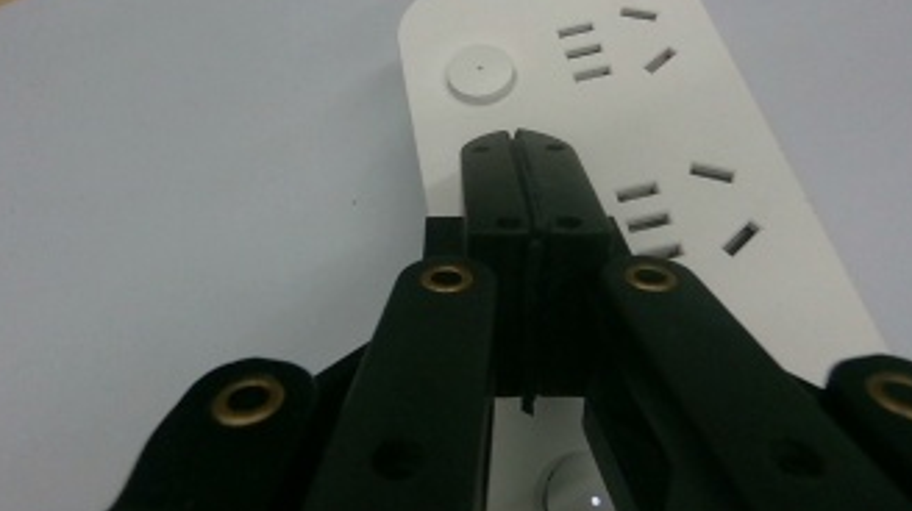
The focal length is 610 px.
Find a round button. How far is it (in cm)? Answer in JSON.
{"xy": [482, 73], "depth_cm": 12.6}
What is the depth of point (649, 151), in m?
0.115
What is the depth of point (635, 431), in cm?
6.9
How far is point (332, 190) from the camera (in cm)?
15.5
